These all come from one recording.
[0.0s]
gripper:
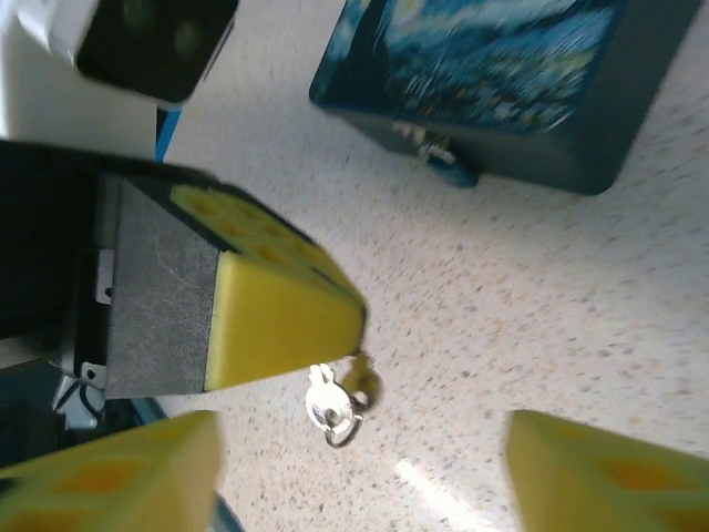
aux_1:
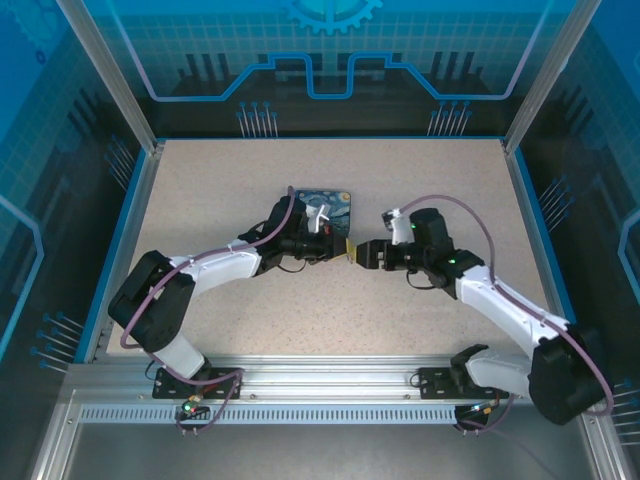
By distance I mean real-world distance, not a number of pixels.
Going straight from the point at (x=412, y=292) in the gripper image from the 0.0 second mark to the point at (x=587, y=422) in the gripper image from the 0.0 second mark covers 121 mm.
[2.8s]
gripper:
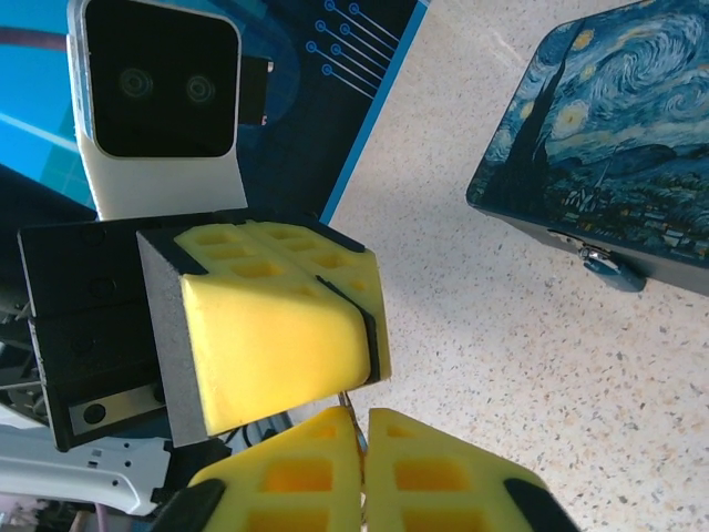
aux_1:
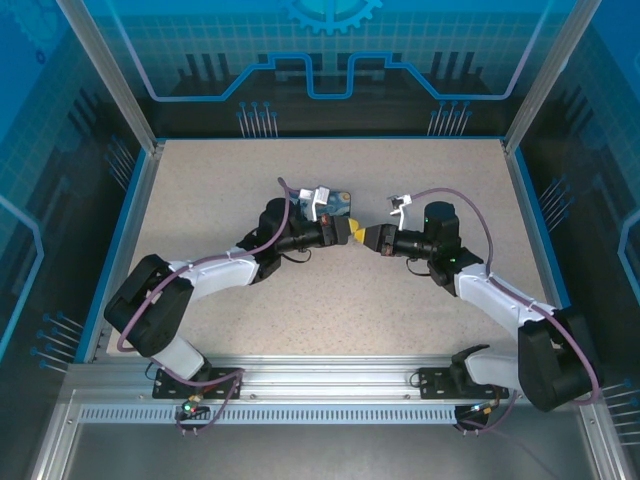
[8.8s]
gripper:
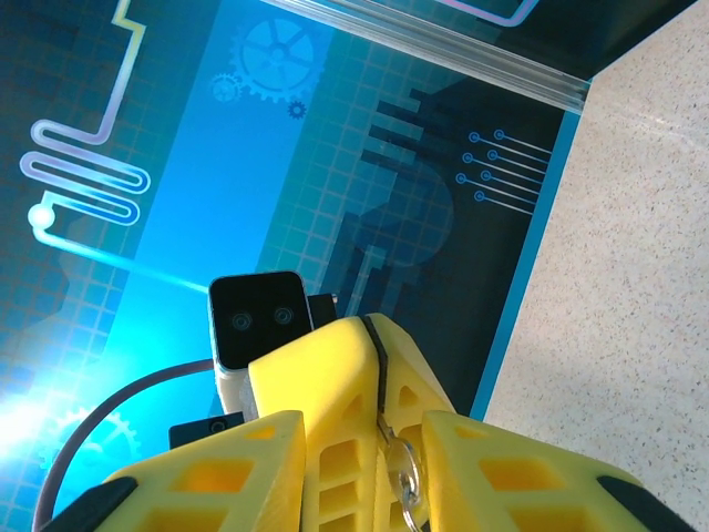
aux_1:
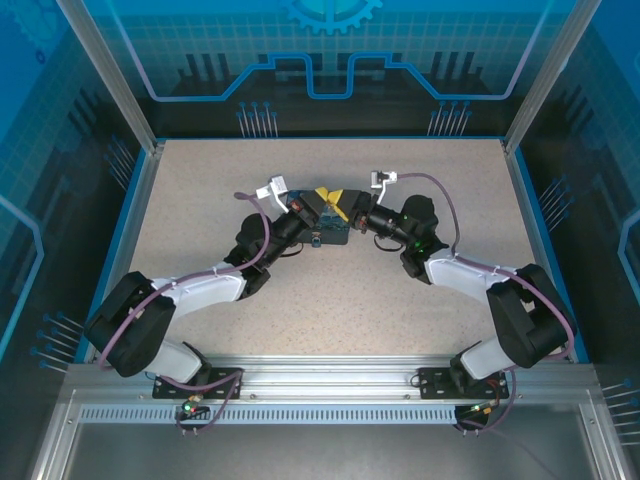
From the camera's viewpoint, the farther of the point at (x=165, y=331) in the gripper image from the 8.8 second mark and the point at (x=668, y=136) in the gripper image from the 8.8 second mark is the point at (x=165, y=331) in the gripper image from the 8.8 second mark.
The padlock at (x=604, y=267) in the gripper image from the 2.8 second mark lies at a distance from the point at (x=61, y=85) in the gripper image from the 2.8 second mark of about 714 mm.
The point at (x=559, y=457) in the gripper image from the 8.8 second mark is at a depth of 69 mm.
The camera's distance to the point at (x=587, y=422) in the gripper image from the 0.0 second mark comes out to 195 mm.
